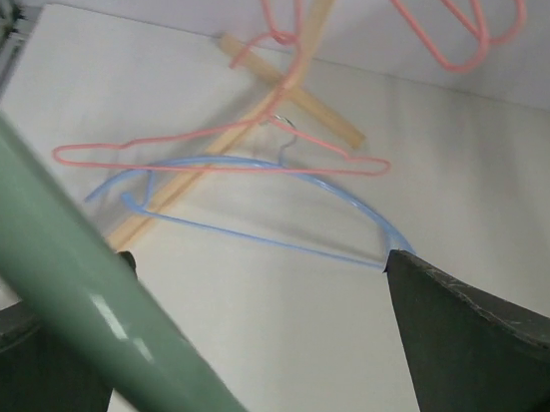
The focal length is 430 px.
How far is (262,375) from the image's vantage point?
0.472m

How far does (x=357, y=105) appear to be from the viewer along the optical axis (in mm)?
693

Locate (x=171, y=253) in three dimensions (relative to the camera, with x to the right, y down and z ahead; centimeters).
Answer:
(-12.5, 5.7, 51.1)

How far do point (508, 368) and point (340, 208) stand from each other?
0.522 metres

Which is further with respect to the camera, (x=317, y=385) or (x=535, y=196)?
(x=535, y=196)

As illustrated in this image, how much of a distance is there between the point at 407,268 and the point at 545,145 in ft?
2.525

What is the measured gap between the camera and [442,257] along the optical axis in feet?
1.955

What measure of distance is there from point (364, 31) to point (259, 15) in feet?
0.541

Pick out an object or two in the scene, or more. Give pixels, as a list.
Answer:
- thick green hanger (41, 246)
- blue hanger (241, 231)
- pink wire hanger (222, 157)

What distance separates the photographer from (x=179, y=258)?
0.510m

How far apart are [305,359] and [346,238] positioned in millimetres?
168

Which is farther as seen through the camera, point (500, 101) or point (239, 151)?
point (500, 101)

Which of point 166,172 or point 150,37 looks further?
point 150,37

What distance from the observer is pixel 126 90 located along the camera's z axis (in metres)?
0.603

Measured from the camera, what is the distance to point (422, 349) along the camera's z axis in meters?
0.118

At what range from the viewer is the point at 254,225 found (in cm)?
55.3

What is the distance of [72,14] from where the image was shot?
25.30 inches

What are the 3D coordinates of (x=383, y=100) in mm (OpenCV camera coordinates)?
(179, -174, 711)
